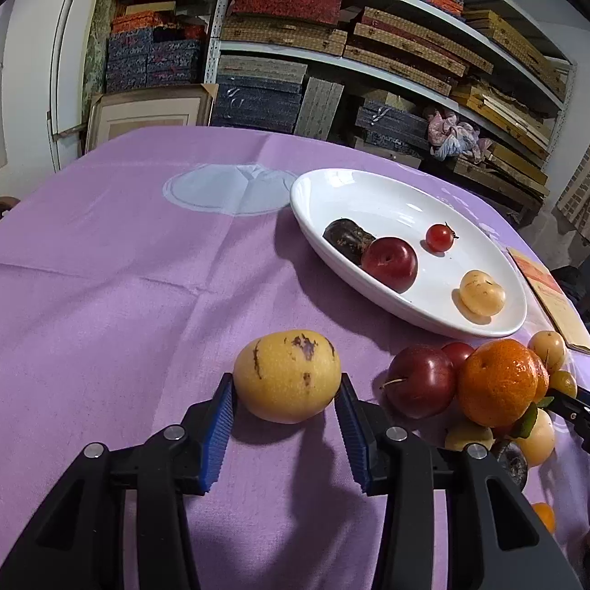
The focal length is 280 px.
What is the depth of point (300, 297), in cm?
19.0
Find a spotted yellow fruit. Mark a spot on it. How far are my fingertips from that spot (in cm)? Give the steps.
Where the fingertips would meet: pixel (286, 382), depth ≈ 13.1 cm
Spotted yellow fruit: pixel (287, 377), depth ≈ 10.1 cm
Ahead = object depth − fingertip depth = 10.1 − 13.1 = -3.0 cm
Right of the fingertips ≈ 0.1 cm
Down from the fingertips ≈ -1.0 cm
Straight-line distance = √(ahead² + right² + down²) = √((-3.0)² + 0.1² + (-1.0)²) = 3.2 cm
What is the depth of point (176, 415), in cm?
12.0
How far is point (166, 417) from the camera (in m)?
0.119
